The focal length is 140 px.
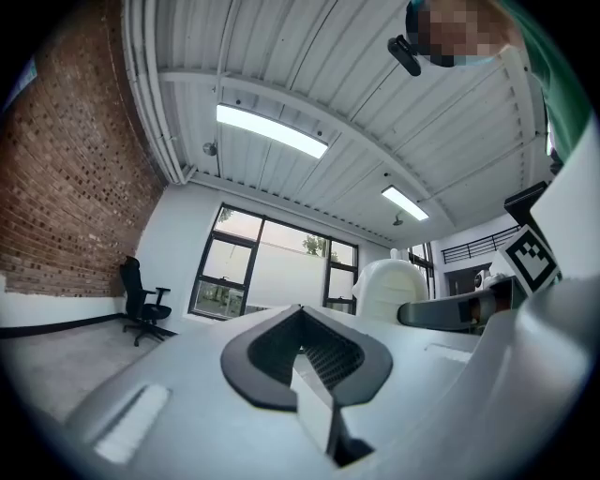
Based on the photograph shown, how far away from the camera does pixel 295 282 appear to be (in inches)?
111.52

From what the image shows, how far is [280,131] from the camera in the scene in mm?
1173

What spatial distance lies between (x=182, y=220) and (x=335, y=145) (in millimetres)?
2689

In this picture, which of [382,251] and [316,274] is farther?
[382,251]

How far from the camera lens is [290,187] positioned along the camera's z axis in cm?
248.5

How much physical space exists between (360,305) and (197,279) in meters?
2.773

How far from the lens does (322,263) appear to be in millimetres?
3222

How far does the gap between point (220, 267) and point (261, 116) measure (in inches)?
93.16

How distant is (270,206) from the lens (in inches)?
109.80

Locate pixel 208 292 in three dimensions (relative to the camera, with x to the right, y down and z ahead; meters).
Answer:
(-1.598, 0.960, 2.161)

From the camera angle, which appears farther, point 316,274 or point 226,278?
point 316,274

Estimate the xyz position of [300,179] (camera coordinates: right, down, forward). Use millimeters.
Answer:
(26, -1004, 2272)

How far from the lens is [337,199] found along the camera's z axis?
2.593m

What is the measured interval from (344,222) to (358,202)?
80.2 cm

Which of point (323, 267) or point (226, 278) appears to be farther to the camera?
point (323, 267)

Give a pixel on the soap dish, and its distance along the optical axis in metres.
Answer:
(388, 287), 0.149 metres

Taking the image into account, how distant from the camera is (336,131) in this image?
140.4 centimetres

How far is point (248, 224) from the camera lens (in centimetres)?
278.4
